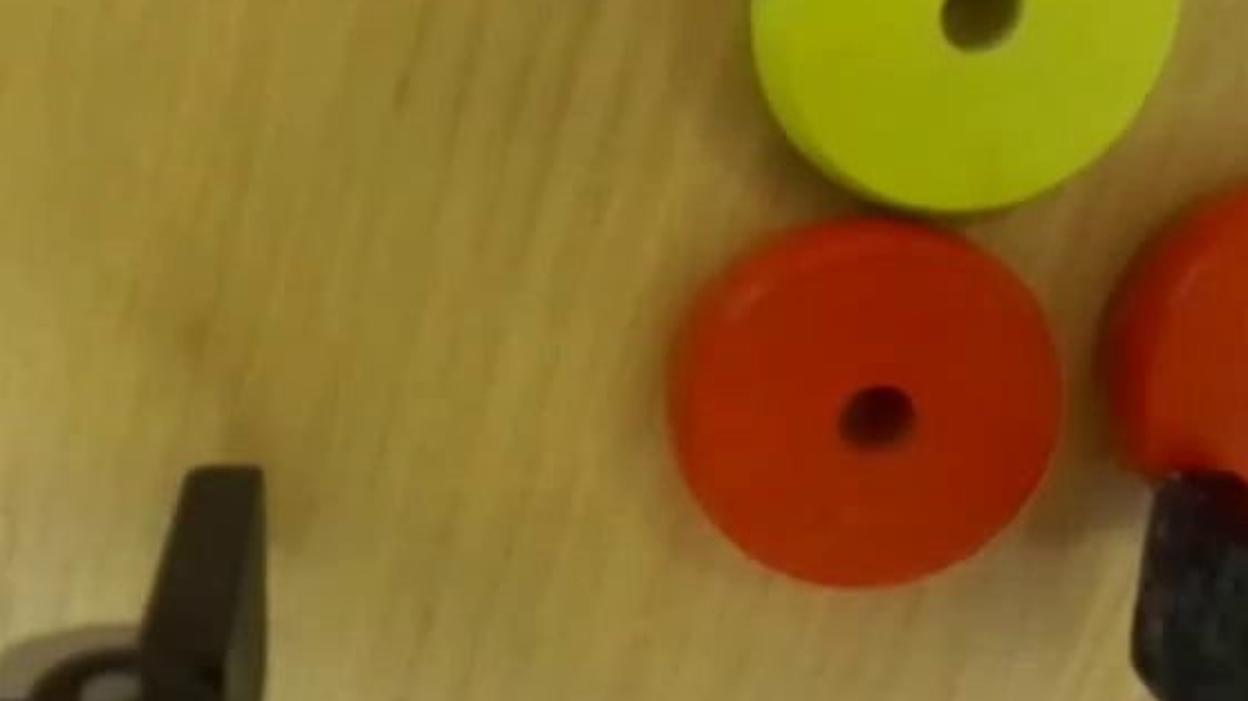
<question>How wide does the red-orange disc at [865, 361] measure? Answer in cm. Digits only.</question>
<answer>3.7</answer>
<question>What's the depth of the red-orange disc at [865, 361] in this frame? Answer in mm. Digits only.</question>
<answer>153</answer>
